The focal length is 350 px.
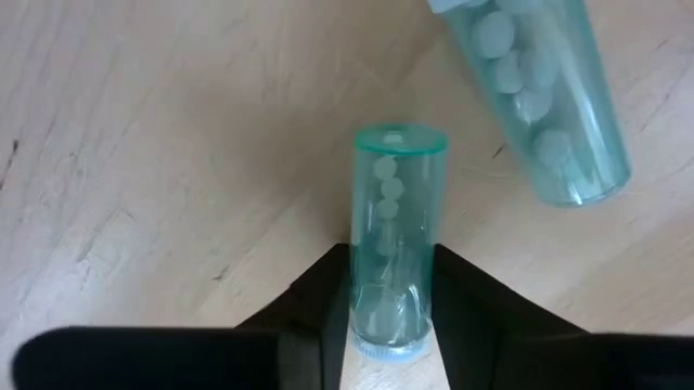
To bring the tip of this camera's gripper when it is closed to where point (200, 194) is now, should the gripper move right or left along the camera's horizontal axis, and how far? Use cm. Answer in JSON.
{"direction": "left", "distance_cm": 6.0}

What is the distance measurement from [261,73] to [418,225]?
0.062m

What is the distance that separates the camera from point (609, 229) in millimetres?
133

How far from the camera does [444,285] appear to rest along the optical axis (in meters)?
0.086

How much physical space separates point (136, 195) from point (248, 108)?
0.049 metres

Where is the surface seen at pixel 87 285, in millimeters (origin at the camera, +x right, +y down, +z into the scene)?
(-98, 32, 129)

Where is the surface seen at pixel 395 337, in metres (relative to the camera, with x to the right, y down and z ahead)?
(0.013, 0.041, 0.102)

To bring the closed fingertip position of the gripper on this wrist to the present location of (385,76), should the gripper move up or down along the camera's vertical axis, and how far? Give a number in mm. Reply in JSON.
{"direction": "up", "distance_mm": 55}

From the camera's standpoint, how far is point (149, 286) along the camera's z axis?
0.131 metres

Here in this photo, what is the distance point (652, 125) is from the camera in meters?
0.114

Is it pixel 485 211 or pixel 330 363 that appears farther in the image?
pixel 485 211

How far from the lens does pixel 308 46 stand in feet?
0.318

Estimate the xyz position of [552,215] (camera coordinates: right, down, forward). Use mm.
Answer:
(74, 6, 127)

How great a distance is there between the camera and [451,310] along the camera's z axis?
81mm

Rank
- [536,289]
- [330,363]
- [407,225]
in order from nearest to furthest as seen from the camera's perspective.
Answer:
[330,363], [407,225], [536,289]

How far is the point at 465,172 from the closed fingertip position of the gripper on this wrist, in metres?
0.041

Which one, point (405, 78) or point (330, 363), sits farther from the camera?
point (405, 78)

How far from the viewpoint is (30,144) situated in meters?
0.104

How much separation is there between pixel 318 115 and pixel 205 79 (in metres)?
0.033

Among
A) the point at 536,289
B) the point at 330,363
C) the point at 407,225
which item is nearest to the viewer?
the point at 330,363

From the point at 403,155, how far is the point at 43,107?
103 mm

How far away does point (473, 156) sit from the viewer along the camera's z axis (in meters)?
0.115

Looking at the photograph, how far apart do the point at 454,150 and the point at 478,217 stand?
1.12 inches

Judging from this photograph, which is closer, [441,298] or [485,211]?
[441,298]

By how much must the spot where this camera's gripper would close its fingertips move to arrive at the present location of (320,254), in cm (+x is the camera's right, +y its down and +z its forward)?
(-2.1, 0.1, 1.9)

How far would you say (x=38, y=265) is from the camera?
12.3cm

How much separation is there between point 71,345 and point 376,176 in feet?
0.242
